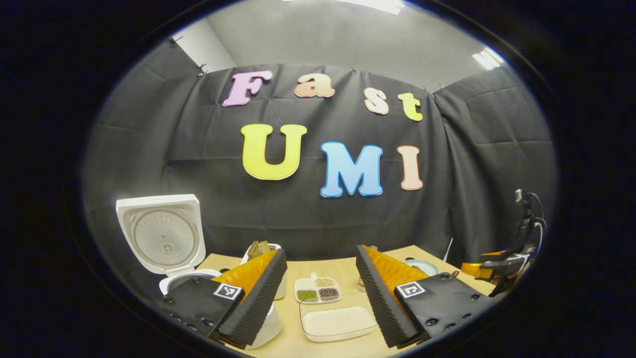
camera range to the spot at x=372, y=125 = 91.8 cm
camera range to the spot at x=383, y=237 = 90.9 cm
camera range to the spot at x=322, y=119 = 88.0 cm
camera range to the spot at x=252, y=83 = 81.6 cm
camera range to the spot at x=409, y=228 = 93.7 cm
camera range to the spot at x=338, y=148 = 88.7 cm
